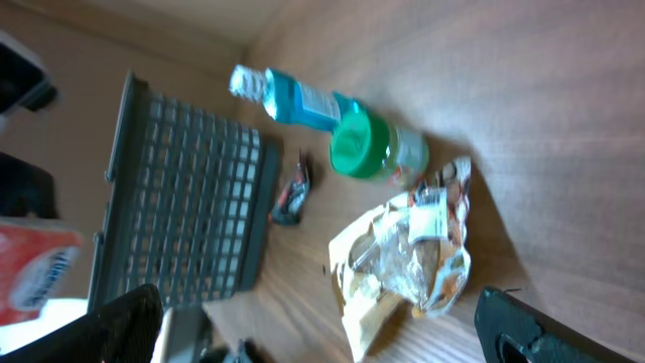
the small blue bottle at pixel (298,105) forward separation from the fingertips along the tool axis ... 31 cm
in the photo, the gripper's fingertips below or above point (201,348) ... above
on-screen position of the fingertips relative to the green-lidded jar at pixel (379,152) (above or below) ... below
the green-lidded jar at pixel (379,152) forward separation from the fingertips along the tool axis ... 21 cm
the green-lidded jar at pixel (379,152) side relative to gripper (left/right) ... right
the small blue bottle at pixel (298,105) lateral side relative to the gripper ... left
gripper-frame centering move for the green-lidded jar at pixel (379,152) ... 5 cm right and 3 cm down
